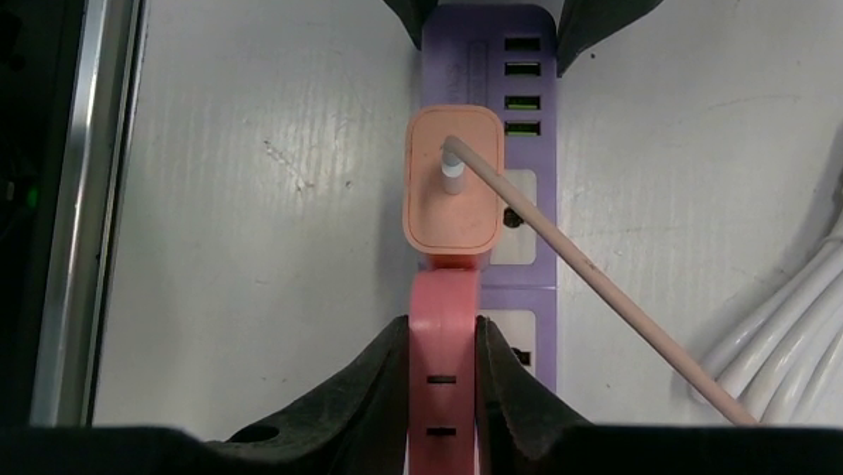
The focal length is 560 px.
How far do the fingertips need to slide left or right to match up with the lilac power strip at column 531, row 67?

0.029 m right

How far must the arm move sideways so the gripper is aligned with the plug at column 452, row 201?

0.002 m right

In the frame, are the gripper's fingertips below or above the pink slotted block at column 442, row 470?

above

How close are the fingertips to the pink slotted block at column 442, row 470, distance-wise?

0.106 m

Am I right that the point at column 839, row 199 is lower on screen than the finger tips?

no

